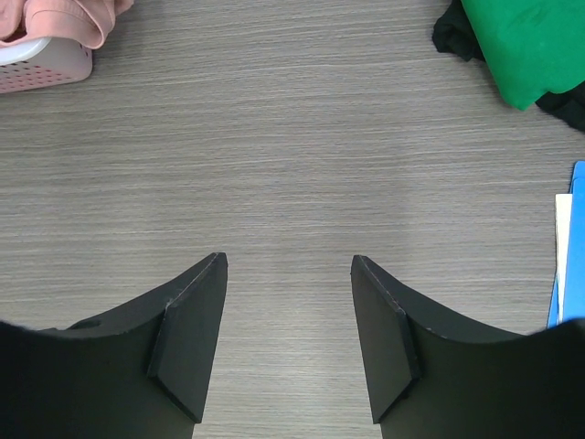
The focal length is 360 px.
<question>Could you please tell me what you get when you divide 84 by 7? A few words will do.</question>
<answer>It is twelve.</answer>
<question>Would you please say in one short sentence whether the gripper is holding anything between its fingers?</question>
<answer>No, there is nothing between the gripper's fingers.</answer>
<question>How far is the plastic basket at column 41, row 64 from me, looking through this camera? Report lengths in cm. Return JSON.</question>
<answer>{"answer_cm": 32.0}</answer>
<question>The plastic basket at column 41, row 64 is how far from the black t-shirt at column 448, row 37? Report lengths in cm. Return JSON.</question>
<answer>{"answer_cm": 37.9}</answer>
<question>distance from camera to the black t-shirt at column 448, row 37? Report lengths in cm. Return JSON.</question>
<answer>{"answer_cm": 34.2}</answer>
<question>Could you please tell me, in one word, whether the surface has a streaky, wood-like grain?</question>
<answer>Yes</answer>
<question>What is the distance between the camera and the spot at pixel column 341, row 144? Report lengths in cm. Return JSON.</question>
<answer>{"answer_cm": 35.3}</answer>
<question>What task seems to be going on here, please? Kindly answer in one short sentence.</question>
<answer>The gripper seems to be tidying up cloth items, perhaps laundry.</answer>
